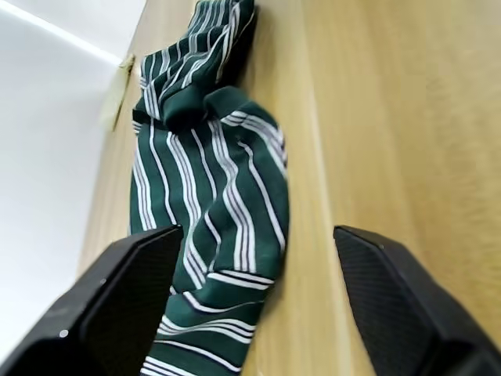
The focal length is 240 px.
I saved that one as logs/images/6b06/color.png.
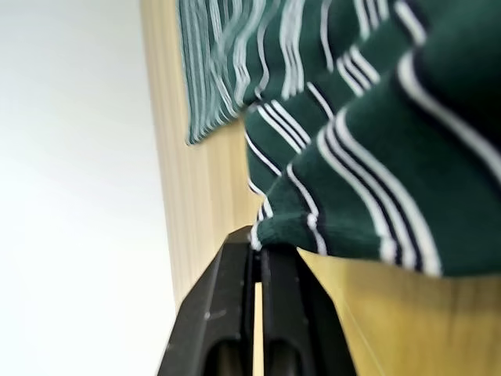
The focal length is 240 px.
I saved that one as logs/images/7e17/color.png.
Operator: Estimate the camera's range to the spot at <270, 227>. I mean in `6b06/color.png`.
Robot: Roughly 14.1 cm
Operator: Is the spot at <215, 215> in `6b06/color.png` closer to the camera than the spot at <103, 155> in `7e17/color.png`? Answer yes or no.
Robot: Yes
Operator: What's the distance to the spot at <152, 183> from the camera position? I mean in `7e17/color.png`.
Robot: Roughly 66.9 cm
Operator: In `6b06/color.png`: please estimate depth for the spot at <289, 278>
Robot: Roughly 13.4 cm
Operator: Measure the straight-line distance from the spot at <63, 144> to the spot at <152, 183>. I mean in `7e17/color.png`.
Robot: Roughly 21.7 cm
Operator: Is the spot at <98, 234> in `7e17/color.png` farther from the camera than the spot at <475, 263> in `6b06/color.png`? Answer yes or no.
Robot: Yes
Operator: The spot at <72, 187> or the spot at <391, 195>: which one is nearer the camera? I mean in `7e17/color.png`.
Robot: The spot at <391, 195>
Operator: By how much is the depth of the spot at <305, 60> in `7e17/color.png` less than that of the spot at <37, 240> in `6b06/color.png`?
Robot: 50.3 cm
